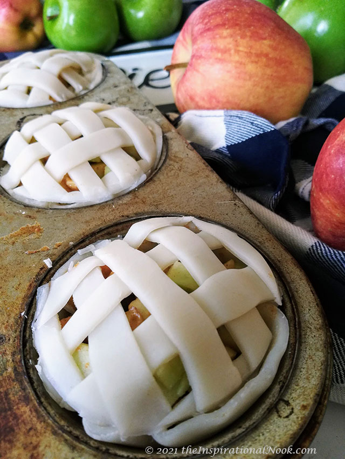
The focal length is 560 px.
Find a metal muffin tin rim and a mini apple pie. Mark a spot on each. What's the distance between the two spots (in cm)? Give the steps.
Metal muffin tin rim: pixel (210, 440), depth ~ 14.3 cm
Mini apple pie: pixel (159, 333), depth ~ 14.4 cm
Gap in the image plane ~ 3.0 cm
Depth gap = 14.4 - 14.3 = 0.1 cm
Total distance = sqrt(gap in the image plane**2 + depth gap**2) = sqrt(3.0**2 + 0.1**2) = 3.0 cm
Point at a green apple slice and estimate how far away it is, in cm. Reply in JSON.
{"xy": [172, 379], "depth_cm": 14.5}
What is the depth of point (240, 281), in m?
0.155
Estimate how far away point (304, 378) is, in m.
0.149
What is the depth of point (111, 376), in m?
0.142
